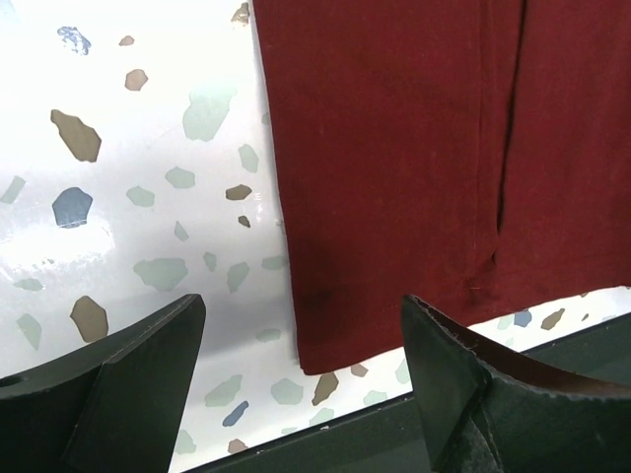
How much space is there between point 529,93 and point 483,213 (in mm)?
62

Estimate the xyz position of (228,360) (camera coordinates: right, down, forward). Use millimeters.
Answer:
(-43, 56, 177)

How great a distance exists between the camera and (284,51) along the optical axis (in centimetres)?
14.5

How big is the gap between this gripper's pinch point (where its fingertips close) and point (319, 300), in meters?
0.03

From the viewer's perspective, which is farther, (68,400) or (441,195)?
(441,195)

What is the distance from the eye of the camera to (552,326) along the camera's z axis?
243 mm

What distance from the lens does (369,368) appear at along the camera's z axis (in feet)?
0.67

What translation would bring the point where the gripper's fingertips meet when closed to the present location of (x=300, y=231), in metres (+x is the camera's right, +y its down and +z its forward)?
(-0.001, -0.028, 0.019)

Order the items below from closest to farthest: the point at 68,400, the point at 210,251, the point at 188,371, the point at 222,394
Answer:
the point at 68,400, the point at 188,371, the point at 210,251, the point at 222,394

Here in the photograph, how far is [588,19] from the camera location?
18.6 cm

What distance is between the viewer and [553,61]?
186mm

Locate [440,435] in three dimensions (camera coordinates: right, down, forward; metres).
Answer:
(0.032, 0.052, 0.101)

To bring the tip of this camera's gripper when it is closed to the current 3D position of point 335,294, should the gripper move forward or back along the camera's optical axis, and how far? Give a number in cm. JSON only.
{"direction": "forward", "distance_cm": 3.4}

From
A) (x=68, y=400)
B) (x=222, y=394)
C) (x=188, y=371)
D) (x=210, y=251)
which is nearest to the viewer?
(x=68, y=400)

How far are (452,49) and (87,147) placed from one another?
15.0 cm

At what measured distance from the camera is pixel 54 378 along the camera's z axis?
2.82 inches

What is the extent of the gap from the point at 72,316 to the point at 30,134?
0.227 feet

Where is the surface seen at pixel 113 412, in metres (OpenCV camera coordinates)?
(-0.045, 0.037, 0.082)

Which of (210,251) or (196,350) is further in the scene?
(210,251)

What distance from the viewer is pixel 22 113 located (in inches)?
4.98

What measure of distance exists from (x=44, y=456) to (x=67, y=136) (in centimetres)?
10.9

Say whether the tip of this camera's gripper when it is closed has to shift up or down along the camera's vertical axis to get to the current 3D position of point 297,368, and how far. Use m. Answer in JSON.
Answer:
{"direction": "down", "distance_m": 0.039}

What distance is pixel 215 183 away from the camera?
0.501 feet

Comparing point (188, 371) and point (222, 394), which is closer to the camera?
point (188, 371)

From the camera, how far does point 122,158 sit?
0.458 ft

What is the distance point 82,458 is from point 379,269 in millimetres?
138

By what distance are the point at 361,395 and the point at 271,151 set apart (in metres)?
0.14
